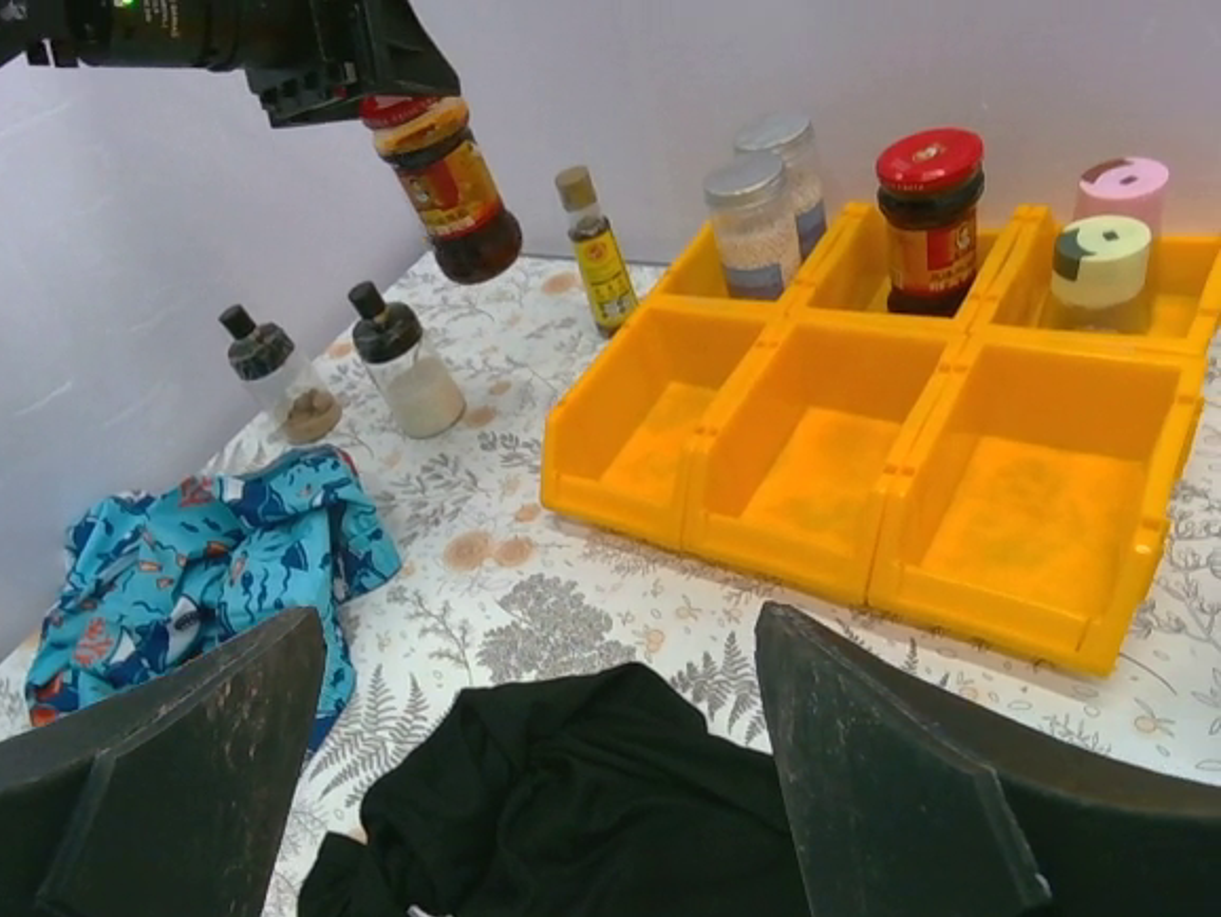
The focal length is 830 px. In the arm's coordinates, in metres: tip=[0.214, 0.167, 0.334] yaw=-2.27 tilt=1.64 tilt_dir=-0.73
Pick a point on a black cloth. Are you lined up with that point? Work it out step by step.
Black cloth: at (609, 867)
Spot straight below the gripper: below the image
Gap right in the image ~ -0.075 m
Gap up in the image ~ 0.080 m
Image right, in the arm's axes = (cos(yaw), sin(yaw)) = (cos(-2.27), sin(-2.27)) = (-0.644, -0.765)
Image up, in the arm's axes = (-sin(yaw), cos(yaw)) = (0.765, -0.644)
Move = gap right * image right + gap up * image up = -0.075 * (-0.644, -0.765) + 0.080 * (0.765, -0.644) = (0.110, 0.006) m
Goal = tip + move = (0.214, 0.167) + (0.110, 0.006) = (0.324, 0.173) m
Distance to move = sqrt(0.110**2 + 0.006**2) = 0.110 m
Lined up (within 0.02 m)? 0.110 >= 0.02, so no
